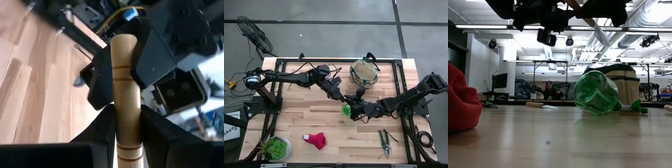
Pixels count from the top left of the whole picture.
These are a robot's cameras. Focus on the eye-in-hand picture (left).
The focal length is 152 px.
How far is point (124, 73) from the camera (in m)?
0.090
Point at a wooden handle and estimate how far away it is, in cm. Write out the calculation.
Pixel: (127, 133)
Edge pixels: (114, 101), (140, 100)
Apparent span = √((140 - 114)² + (101 - 100)²) = 26 px
Actual span ≈ 1.6 cm
Depth = focal length · actual span / apparent span = 152 · 1.6 / 26 = 9.4 cm
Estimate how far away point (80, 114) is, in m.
0.417
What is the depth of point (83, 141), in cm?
5.8
